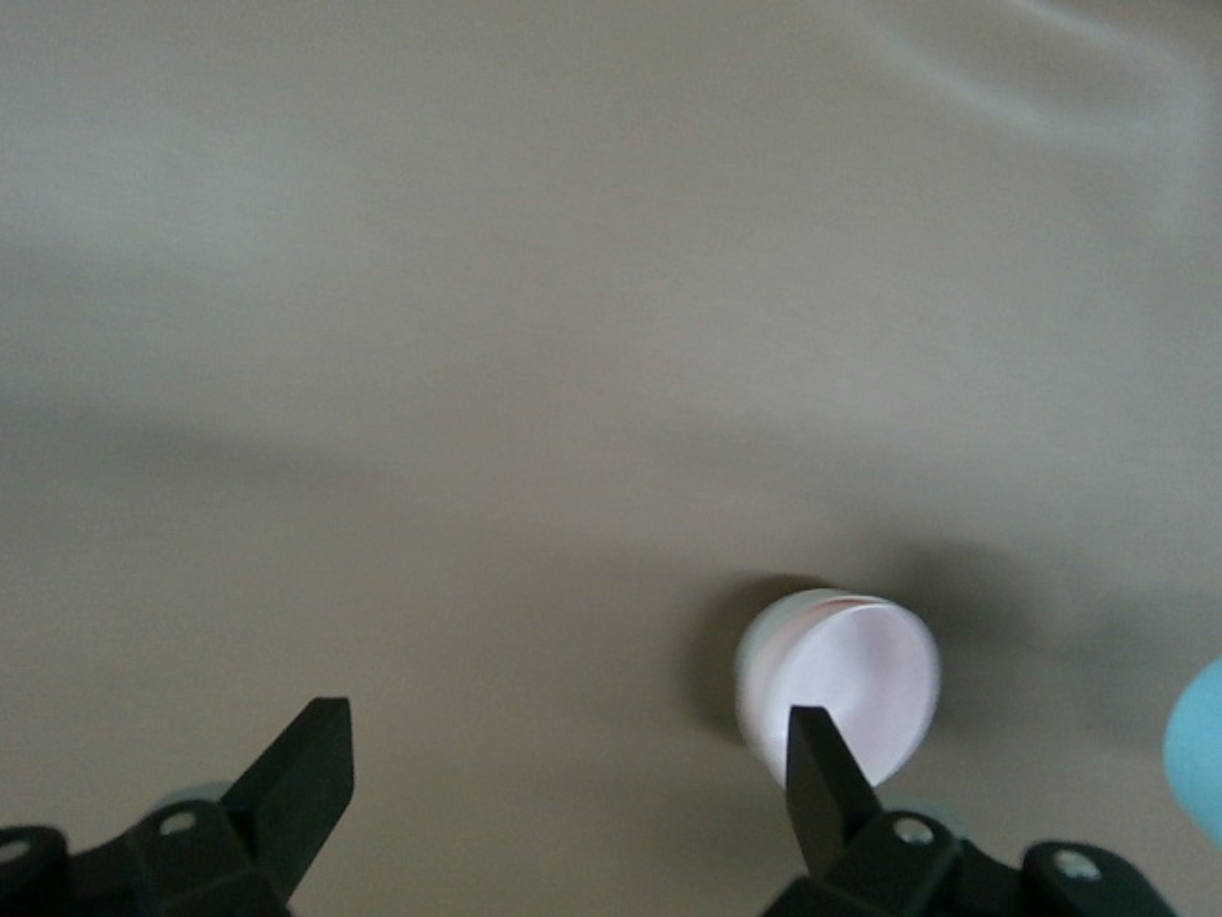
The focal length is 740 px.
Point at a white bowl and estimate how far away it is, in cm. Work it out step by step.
Pixel: (758, 669)
Edge pixels: (736, 687), (940, 687)
Size in the image = 940 - 736 = 204 px
Real size ≈ 12.0 cm
Depth = focal length × real size / size in the image = 740 × 12.0 / 204 = 43.5 cm
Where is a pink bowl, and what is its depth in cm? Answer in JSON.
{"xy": [854, 681], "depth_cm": 44.3}
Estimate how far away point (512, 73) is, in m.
0.397
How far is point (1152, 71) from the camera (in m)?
0.440
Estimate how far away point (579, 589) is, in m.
0.452
